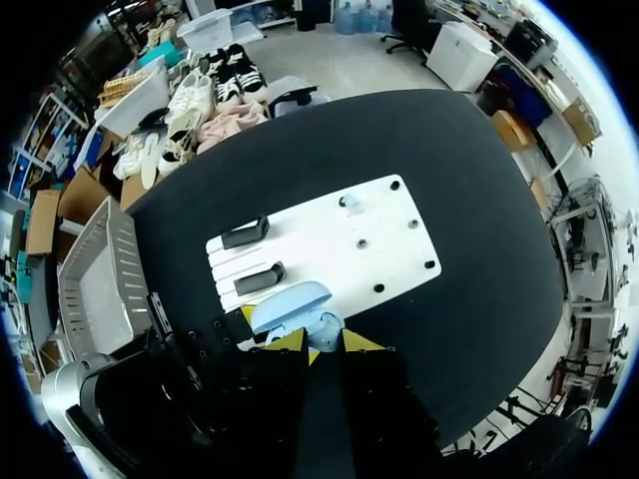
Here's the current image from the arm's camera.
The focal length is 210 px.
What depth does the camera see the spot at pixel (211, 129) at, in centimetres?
Roughly 52.1cm.
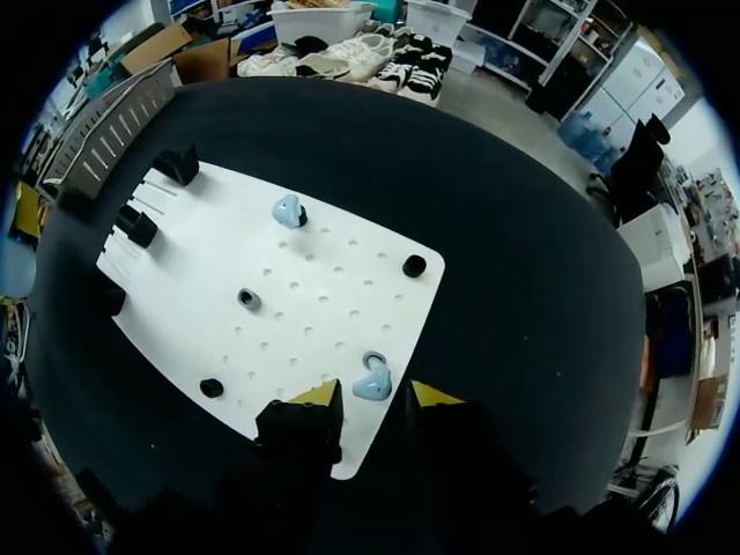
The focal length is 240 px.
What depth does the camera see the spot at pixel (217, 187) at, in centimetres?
Roughly 15.1cm.
